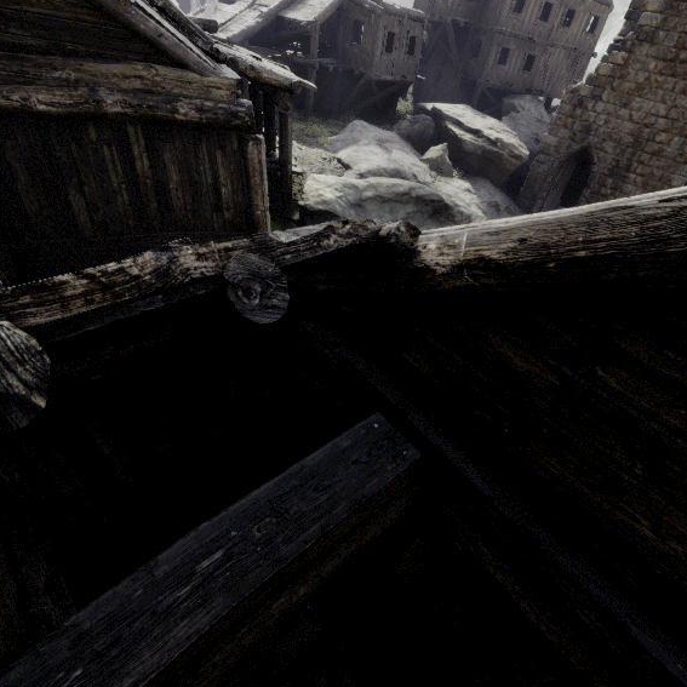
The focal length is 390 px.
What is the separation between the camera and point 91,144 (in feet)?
22.6

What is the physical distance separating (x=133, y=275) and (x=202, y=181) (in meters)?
7.42

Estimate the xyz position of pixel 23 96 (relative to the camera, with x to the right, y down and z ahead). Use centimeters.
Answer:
(-495, -384, 617)

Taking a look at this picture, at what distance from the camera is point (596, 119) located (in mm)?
16175

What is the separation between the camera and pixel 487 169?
18.7 metres

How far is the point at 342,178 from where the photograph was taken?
13.9m

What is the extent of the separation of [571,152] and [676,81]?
397 cm

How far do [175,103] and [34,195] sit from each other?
298 centimetres

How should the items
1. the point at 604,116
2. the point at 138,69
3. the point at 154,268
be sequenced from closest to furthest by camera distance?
1. the point at 154,268
2. the point at 138,69
3. the point at 604,116

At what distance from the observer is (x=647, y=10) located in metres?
13.9

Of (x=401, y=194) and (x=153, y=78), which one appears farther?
(x=401, y=194)

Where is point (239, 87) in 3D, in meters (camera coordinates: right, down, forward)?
(-2.02, -5.01, 7.63)

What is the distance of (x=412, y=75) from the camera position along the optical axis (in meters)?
23.6

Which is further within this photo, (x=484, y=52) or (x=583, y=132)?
(x=484, y=52)

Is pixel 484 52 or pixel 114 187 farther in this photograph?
pixel 484 52

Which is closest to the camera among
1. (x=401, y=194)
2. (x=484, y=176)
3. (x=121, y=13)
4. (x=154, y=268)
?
(x=154, y=268)

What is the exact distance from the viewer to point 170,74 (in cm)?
671

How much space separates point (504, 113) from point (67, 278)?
31.6 metres

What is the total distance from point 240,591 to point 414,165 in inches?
715

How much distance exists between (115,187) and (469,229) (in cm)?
771

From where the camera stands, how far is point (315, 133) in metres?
19.0

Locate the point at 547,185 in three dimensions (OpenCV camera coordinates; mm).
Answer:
(9943, -7676, 18475)

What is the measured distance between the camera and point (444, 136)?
20342 mm
